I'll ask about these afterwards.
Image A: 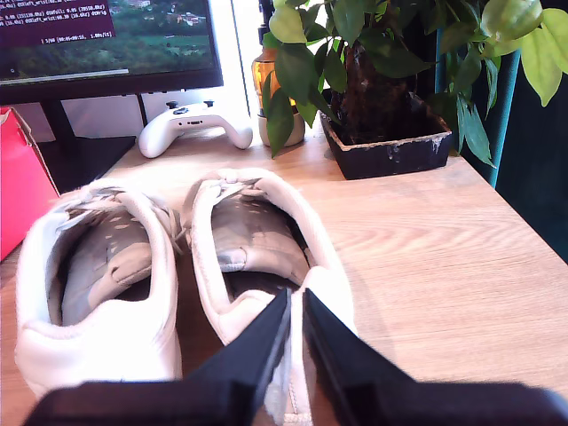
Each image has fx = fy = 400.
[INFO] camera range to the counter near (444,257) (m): 0.323
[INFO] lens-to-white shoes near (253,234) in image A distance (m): 0.267
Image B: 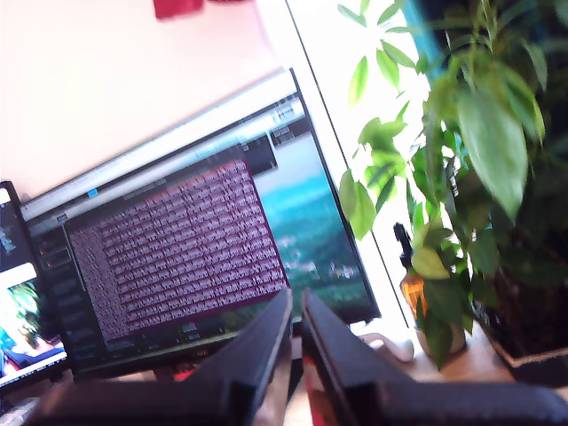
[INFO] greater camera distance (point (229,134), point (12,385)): point (12,385)
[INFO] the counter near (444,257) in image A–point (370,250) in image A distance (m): 0.058
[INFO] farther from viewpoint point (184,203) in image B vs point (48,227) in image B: point (48,227) in image B
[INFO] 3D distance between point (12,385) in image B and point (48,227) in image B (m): 0.332
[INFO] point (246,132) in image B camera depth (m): 0.527
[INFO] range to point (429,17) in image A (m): 0.396
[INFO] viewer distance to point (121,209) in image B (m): 0.618
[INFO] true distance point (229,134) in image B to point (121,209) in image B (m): 0.219
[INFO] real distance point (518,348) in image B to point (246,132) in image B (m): 0.422
